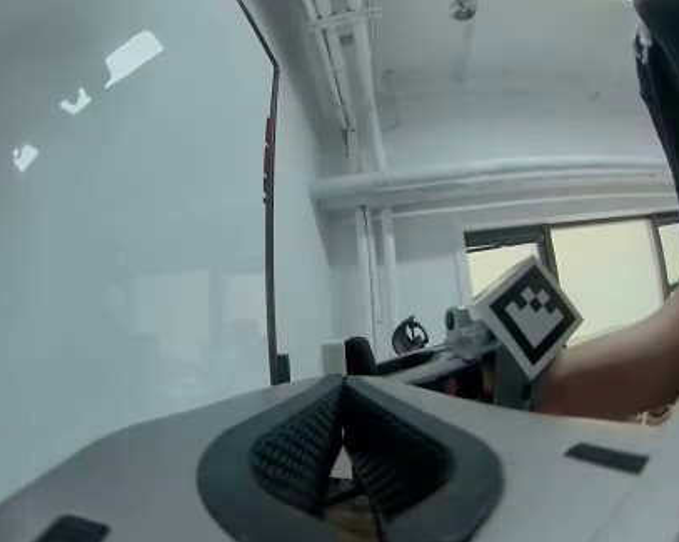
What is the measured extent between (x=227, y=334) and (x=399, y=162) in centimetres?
206.8

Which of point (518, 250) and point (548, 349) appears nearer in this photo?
point (548, 349)

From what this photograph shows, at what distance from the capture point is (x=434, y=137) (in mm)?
1964

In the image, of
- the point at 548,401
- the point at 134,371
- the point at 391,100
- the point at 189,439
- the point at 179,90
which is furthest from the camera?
the point at 391,100

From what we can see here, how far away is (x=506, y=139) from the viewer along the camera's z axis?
186.0cm

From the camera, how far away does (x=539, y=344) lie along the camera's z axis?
14.1cm

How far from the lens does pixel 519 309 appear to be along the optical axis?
0.495 ft

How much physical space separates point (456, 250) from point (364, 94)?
1.479 m

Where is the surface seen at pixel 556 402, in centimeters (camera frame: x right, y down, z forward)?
(14.3, 9.0, 12.8)

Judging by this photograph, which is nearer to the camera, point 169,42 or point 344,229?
point 169,42

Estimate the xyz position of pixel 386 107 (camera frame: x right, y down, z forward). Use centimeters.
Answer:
(43.8, -152.7, 206.0)

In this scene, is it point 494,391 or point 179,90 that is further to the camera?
point 179,90

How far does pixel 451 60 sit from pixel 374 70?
31.77 inches

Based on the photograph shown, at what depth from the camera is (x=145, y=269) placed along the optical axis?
0.175m

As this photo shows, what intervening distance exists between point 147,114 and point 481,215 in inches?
93.92

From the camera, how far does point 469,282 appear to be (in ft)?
6.510

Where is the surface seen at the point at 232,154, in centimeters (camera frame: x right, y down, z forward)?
(-14.2, -15.3, 29.8)

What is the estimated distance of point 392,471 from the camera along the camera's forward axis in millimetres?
76

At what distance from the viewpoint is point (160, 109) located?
17.9 cm

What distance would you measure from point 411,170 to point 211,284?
162.4 cm

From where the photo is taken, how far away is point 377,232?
204.9cm

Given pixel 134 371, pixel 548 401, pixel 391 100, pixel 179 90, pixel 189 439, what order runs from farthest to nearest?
pixel 391 100
pixel 179 90
pixel 134 371
pixel 548 401
pixel 189 439

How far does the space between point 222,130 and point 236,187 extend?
0.248 ft
